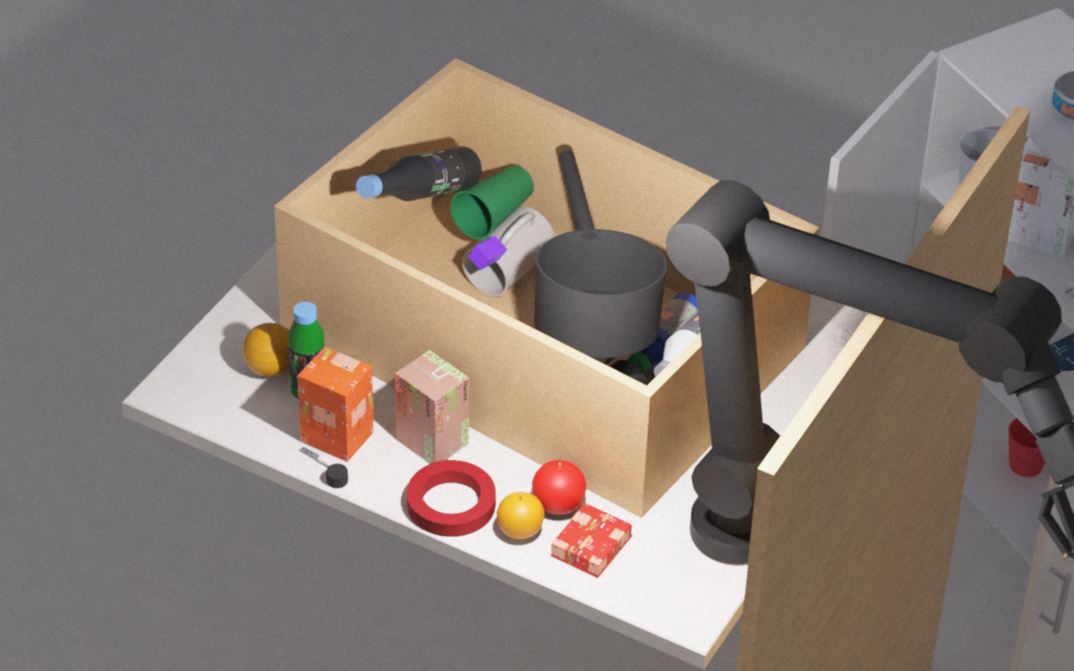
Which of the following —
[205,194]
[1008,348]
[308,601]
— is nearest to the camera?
[1008,348]

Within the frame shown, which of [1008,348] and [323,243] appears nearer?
[1008,348]

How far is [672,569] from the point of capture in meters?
3.695

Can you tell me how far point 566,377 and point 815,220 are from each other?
1.759 metres

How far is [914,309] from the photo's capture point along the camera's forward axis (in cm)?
340.4

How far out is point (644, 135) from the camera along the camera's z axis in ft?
18.130

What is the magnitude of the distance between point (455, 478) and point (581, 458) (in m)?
0.169

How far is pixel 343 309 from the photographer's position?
3893 millimetres

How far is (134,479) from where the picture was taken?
4839mm

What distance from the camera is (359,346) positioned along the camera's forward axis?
3919 mm

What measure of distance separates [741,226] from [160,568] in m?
1.627

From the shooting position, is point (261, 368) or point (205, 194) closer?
point (261, 368)

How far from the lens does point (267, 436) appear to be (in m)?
3.851

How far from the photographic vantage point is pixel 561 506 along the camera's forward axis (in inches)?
146.57

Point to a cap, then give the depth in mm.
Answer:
(336, 475), 3775 mm

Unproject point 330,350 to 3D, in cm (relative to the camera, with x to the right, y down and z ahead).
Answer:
(-27.0, 1.9, 379.6)

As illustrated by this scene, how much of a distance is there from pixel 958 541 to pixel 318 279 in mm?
1390

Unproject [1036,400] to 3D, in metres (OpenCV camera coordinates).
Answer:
(0.583, 0.076, 3.396)

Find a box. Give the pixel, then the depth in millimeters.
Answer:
(336, 403), 3755 millimeters
